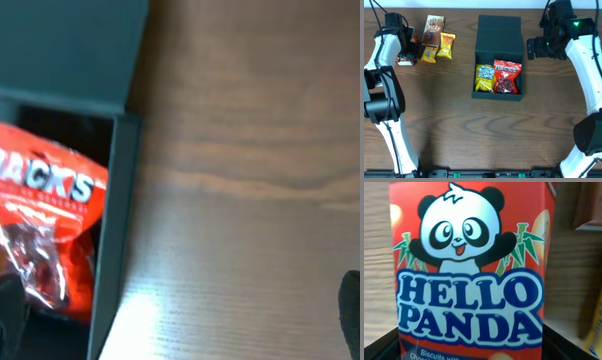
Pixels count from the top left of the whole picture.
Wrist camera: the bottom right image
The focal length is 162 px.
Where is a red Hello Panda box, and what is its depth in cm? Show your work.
Location: (469, 266)
Edges: (394, 271), (544, 271)
Apparent span = 544 - 394 = 150 px
Actual span ≈ 6.2 cm
Depth = focal length · actual span / apparent span = 162 · 6.2 / 150 = 6.7 cm
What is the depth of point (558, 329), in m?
0.109
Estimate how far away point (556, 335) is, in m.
0.072
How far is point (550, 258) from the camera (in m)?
0.103
